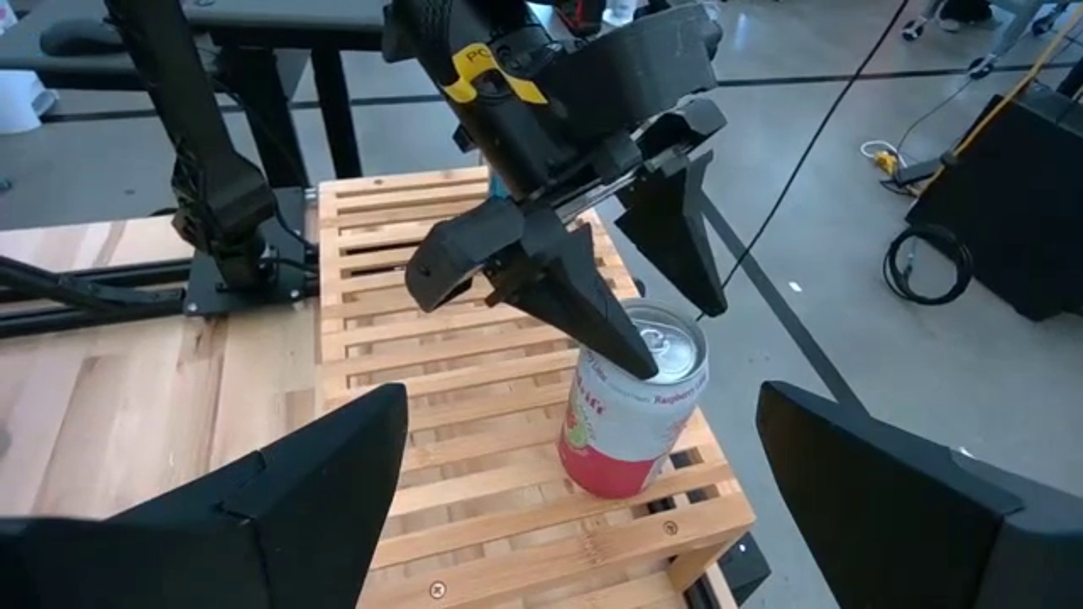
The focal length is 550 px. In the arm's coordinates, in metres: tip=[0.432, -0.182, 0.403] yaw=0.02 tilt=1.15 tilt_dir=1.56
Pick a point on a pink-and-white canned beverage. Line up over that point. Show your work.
Pink-and-white canned beverage: pixel (630, 413)
Spot straight below the gripper: below the image
Error right in the image ≈ 0.046 m
Error up in the image ≈ 0.091 m
Image right, in the arm's axes = (cos(yaw), sin(yaw)) = (cos(0.02), sin(0.02)) = (1.000, 0.020)
Image up, in the arm's axes = (-sin(yaw), cos(yaw)) = (-0.020, 1.000)
Move = error right · image right + error up · image up = 0.046 · (1.000, 0.020) + 0.091 · (-0.020, 1.000) = (0.044, 0.092) m
New position = tip + move = (0.432, -0.182) + (0.044, 0.092) = (0.476, -0.090) m
Length of the move = √(0.044² + 0.092²) = 0.102 m
Already lined up (within 0.02 m)? 0.102 ≥ 0.02, so no
